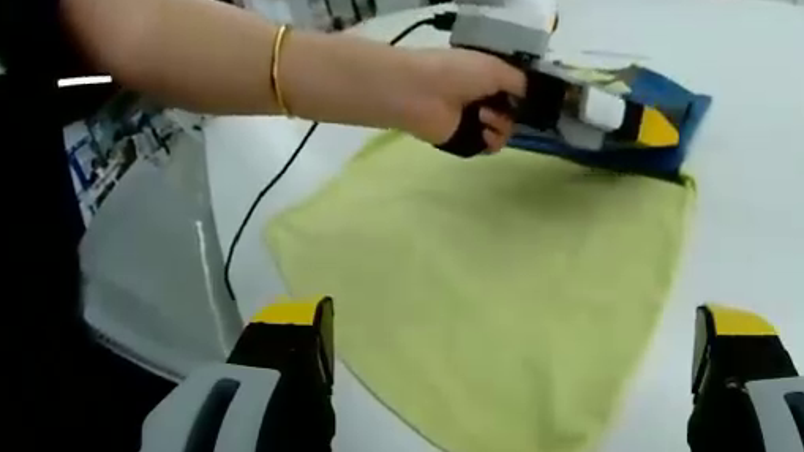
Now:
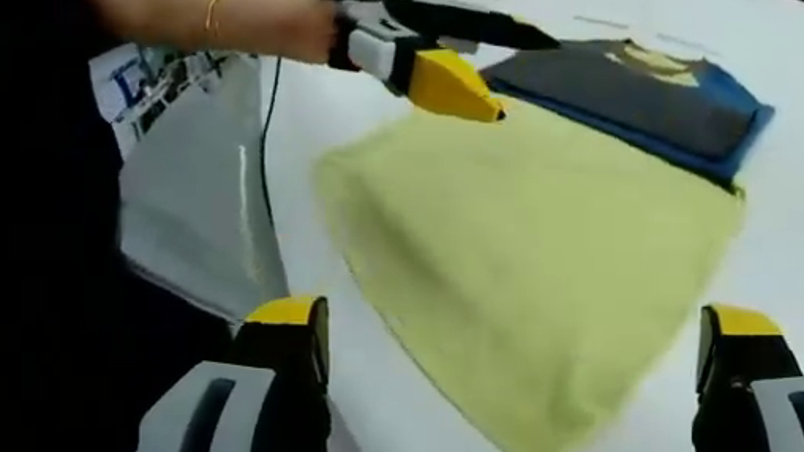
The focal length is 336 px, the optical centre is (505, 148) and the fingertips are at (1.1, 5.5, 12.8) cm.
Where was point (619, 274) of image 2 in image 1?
[579, 287]
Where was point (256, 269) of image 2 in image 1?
[223, 339]
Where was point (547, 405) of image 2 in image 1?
[533, 428]
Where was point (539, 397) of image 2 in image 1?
[523, 422]
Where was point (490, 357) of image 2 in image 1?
[464, 390]
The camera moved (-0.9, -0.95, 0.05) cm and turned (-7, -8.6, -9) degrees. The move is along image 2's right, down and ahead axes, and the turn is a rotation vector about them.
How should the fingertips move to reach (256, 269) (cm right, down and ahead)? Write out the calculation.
In image 1: (223, 339)
Lens distortion: too large to triangulate
Depth ≈ 23.0 cm
Right of the camera ≈ -22.8 cm
Down from the camera ≈ 11.1 cm
Offset = (right, down, depth) - fingertips = (-22.8, 11.1, 23.0) - (1.1, 5.5, 12.8) = (-23.9, 5.6, 10.2) cm
Would closing now pinch that exact spot? no
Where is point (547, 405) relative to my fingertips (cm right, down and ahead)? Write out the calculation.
In image 1: (533, 428)
Lens distortion: too large to triangulate
Depth ≈ 13.9 cm
Right of the camera ≈ 2.2 cm
Down from the camera ≈ 13.6 cm
Offset = (right, down, depth) - fingertips = (2.2, 13.6, 13.9) - (1.1, 5.5, 12.8) = (1.1, 8.1, 1.1) cm
Would closing now pinch that exact spot? no
